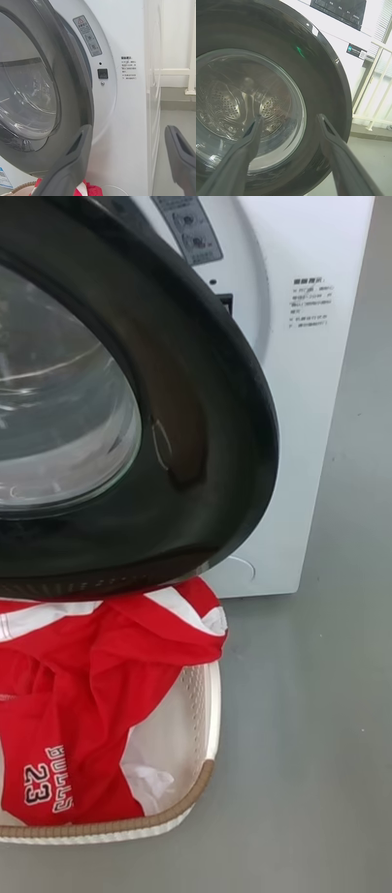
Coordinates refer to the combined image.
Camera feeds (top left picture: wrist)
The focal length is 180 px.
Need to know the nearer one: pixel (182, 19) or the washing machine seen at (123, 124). the washing machine seen at (123, 124)
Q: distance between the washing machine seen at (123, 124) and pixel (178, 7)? 104.5 cm
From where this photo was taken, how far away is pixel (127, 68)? 37.6 cm
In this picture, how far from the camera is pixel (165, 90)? 133.3 cm
